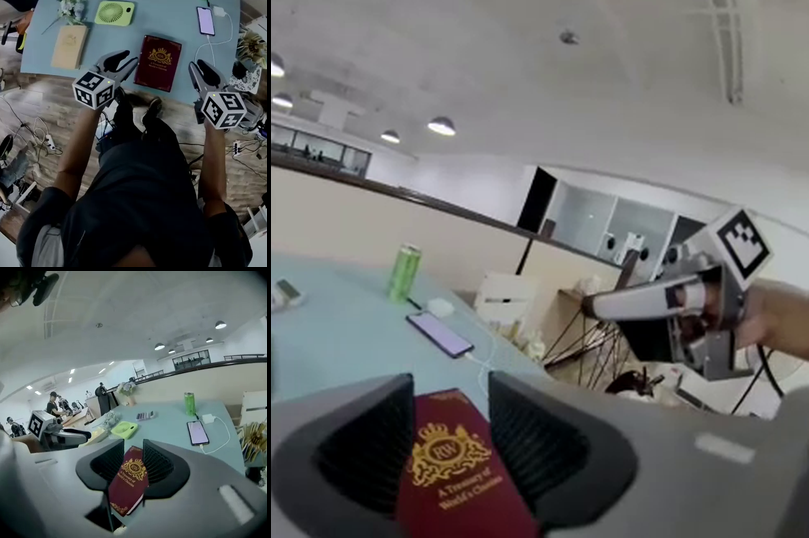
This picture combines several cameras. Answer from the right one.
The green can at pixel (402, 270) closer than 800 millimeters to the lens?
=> yep
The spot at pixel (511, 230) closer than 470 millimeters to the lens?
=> nope
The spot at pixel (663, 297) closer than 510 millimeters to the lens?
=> yep
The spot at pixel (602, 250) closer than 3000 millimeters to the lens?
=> nope
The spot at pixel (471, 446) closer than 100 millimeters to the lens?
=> nope
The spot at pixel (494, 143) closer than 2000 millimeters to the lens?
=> nope
